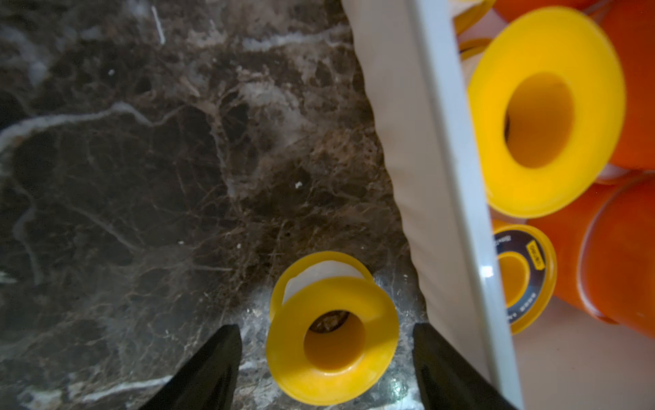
What depth would a depth sensor at the camera report for the point at column 208, row 41 (cm)? Tell me briefly. Answer: It's about 9.4 centimeters away.
The point at column 256, row 137 — depth (cm)? Tell me briefly. Answer: 10.2 centimeters, roughly.
How far is the point at column 324, row 80 from where the picture was taken (cm)? Tell me briefly. Answer: About 10.3 centimeters.
In this image, which is closer: the point at column 315, row 262 or the point at column 219, row 334? Tell me briefly. Answer: It looks like the point at column 219, row 334 is nearer.
Is the point at column 86, row 345 less than 20 centimeters from the camera? Write 1 for yes and 0 for no. Answer: 1
What's the camera's distance to the point at column 78, row 72 (cm)? Tell me briefly. Answer: About 8.8 centimeters.
